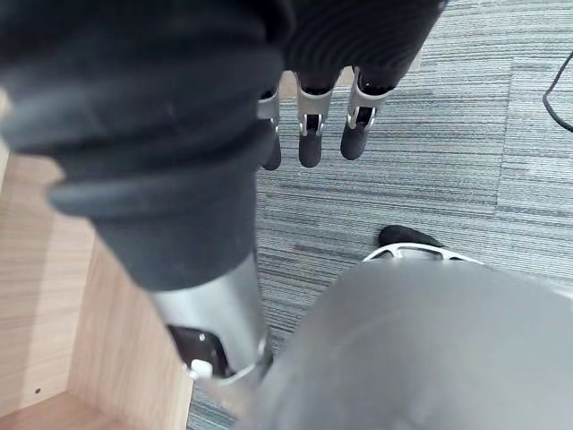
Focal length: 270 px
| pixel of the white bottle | Not in this picture |
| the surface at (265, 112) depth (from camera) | 12 centimetres |
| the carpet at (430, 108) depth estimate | 57 centimetres |
